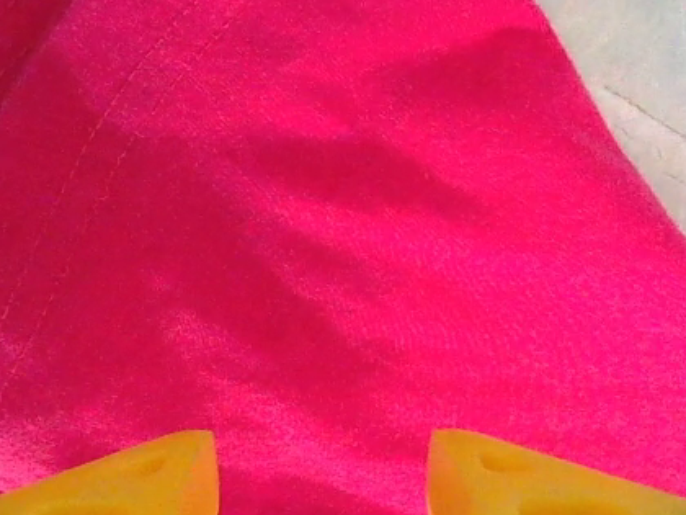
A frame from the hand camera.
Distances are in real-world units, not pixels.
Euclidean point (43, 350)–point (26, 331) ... 5 mm.
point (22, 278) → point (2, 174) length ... 18 mm.
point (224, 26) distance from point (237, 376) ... 72 mm.
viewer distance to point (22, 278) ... 109 mm.
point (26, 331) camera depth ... 112 mm.
